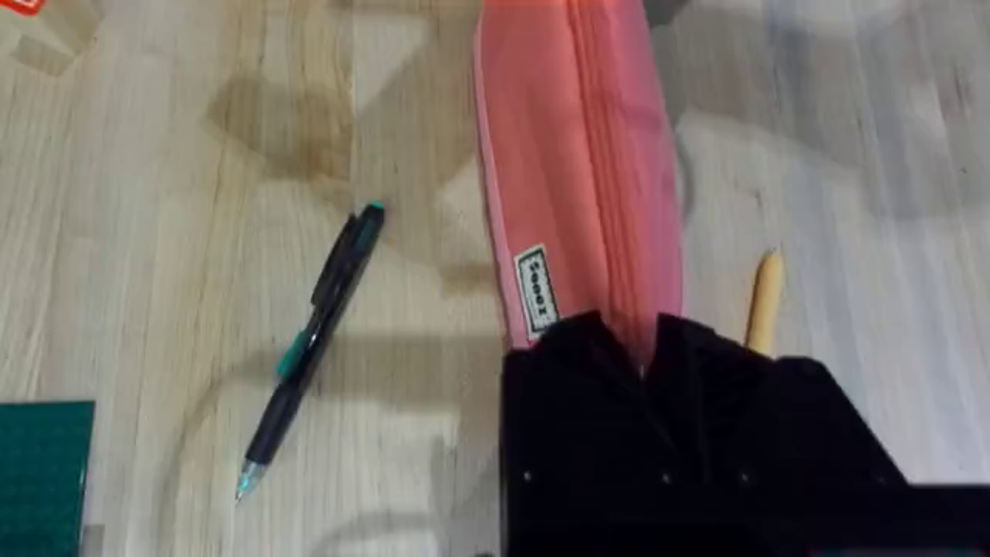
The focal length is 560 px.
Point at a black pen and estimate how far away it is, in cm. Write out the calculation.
Position in the image: (310, 348)
Edge pixels: (235, 497), (375, 202)
Size in pixels = sqrt((375 - 235)^2 + (497 - 202)^2) = 327 px
Physical size ≈ 14.7 cm
Depth = focal length * physical size / size in pixels = 560 * 14.7 / 327 = 25.2 cm
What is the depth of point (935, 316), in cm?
28.7
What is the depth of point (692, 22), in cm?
31.5
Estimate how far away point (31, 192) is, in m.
0.27
